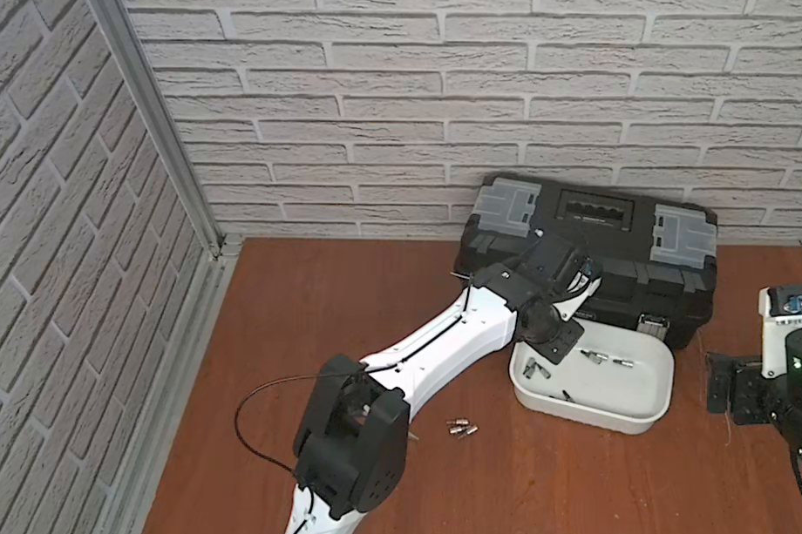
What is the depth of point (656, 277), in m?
0.949
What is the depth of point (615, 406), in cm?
99.6
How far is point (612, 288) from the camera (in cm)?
96.8
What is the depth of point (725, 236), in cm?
125.0
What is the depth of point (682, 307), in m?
0.960
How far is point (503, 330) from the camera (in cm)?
67.3
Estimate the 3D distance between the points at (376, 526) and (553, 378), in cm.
35.8
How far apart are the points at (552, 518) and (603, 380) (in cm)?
24.6
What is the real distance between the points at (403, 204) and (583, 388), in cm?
48.6
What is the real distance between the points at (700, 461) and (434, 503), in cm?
40.0
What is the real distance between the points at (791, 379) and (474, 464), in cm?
52.3
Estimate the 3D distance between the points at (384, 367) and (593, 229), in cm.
53.5
